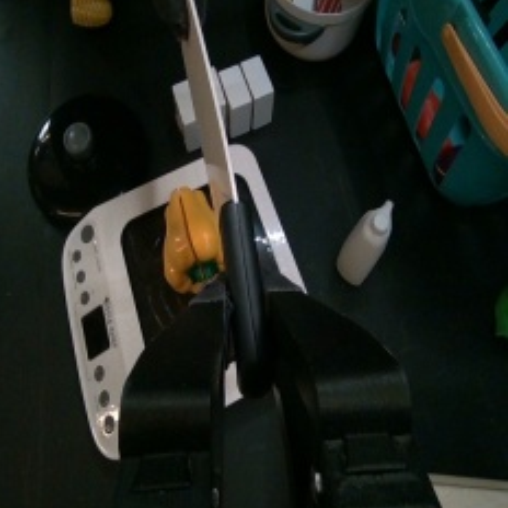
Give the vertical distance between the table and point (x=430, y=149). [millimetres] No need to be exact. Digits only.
33

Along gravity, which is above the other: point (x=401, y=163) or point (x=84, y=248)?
point (x=84, y=248)

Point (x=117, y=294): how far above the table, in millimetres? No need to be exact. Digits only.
30

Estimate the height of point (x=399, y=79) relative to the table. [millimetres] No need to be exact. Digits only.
33

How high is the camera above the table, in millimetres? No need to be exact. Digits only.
291

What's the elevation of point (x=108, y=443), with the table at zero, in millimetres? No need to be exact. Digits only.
21

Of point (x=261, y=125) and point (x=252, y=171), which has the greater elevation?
point (x=252, y=171)

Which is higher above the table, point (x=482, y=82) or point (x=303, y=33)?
point (x=482, y=82)

